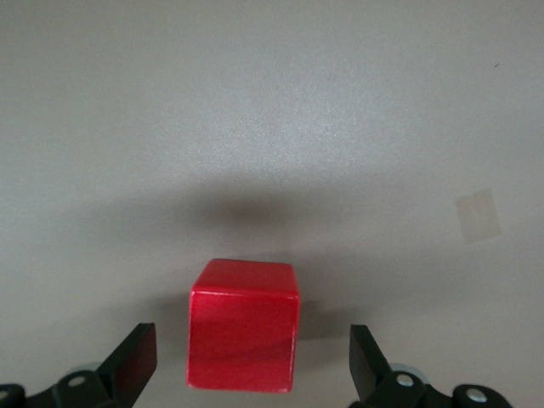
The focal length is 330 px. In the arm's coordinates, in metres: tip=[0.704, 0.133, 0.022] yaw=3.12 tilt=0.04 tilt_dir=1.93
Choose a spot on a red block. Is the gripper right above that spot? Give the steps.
Red block: pixel (244, 325)
Spot straight below the gripper: (253, 332)
Gap right in the picture ≈ -0.003 m
Gap up in the picture ≈ 0.010 m
Picture right, in the arm's axes = (cos(yaw), sin(yaw)) = (cos(3.12), sin(3.12)) = (-1.000, 0.022)
Picture up, in the arm's axes = (-sin(yaw), cos(yaw)) = (-0.022, -1.000)
Move = gap right × picture right + gap up × picture up = -0.003 × (-1.000, 0.022) + 0.010 × (-0.022, -1.000) = (0.003, -0.010) m
Goal = tip + move = (0.704, 0.133) + (0.003, -0.010) = (0.707, 0.123) m
Length of the move = √(0.003² + (-0.010)²) = 0.010 m
Lined up (within 0.02 m)? 0.010 < 0.02, so yes
